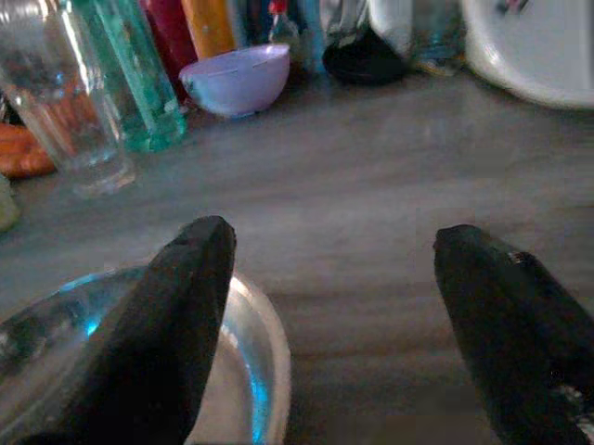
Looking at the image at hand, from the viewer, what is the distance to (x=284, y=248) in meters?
0.21

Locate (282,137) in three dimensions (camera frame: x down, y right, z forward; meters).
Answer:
(-0.076, -0.014, 0.351)

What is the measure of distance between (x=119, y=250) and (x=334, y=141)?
186mm

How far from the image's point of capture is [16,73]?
28.6 centimetres

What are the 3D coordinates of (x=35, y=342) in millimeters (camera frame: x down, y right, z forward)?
(58, -122, 173)

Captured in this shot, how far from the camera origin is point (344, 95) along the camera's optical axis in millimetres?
419

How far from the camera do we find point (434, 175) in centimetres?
23.8

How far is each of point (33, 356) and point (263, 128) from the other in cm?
27.5

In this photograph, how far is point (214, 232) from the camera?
0.288ft

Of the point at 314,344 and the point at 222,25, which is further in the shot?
the point at 222,25

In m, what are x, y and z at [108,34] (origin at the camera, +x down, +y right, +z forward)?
(-0.164, -0.170, 0.333)

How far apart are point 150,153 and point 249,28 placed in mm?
245

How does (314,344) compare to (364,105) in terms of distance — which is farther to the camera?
(364,105)

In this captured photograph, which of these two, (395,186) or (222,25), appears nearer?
(395,186)

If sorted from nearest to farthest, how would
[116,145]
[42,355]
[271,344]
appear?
1. [271,344]
2. [42,355]
3. [116,145]

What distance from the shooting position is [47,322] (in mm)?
176

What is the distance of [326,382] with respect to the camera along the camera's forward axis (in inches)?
5.20

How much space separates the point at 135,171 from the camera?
0.35 metres

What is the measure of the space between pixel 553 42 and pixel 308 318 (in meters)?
0.25

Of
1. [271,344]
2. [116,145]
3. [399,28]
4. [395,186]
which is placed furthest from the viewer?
[399,28]

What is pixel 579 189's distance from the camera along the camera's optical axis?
0.646 ft

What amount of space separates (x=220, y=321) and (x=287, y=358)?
0.146 feet

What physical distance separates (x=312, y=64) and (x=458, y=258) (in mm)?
478
